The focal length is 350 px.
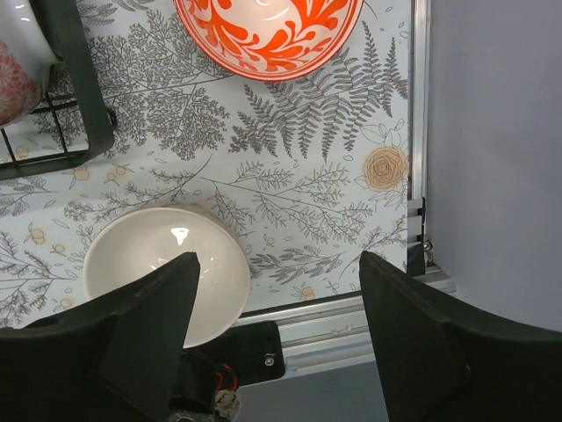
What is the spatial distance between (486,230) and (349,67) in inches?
7.09

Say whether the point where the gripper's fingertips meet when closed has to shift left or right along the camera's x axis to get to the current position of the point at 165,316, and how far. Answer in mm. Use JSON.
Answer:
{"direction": "left", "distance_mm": 35}

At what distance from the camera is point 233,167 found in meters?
0.289

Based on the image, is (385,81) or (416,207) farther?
(416,207)

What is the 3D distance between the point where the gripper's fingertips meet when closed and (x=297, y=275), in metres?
0.190

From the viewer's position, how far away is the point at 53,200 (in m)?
0.277

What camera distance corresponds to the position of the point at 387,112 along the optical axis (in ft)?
0.955

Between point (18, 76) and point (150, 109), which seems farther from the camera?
point (150, 109)

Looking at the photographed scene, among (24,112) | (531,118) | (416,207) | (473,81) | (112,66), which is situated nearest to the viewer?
(24,112)

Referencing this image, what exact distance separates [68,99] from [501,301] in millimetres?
385

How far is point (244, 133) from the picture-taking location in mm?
281

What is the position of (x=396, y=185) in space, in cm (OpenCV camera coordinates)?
(10.6, -2.7, 31.6)

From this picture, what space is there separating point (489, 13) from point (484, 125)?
78 millimetres

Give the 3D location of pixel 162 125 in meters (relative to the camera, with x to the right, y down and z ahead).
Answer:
(-0.094, -0.070, 0.270)

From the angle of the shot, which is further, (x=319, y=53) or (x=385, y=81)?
(x=385, y=81)

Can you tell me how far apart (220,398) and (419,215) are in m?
0.284

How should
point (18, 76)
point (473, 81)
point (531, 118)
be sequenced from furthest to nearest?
point (473, 81)
point (531, 118)
point (18, 76)

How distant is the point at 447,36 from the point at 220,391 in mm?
401

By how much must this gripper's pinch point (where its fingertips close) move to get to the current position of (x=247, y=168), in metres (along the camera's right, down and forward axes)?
(-0.027, -0.058, 0.142)

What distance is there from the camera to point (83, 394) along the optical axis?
66 mm

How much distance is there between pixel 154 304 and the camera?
3.91 inches

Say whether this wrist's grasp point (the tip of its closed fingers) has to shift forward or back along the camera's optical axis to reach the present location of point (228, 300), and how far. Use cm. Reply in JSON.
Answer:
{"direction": "forward", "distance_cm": 12.8}

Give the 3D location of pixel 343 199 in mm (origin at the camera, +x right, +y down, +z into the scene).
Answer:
(57, -14, 313)

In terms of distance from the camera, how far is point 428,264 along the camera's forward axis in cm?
37.9

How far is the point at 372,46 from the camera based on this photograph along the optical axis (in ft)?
0.889

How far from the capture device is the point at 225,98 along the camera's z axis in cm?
26.9

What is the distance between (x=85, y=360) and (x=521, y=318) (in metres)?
0.316
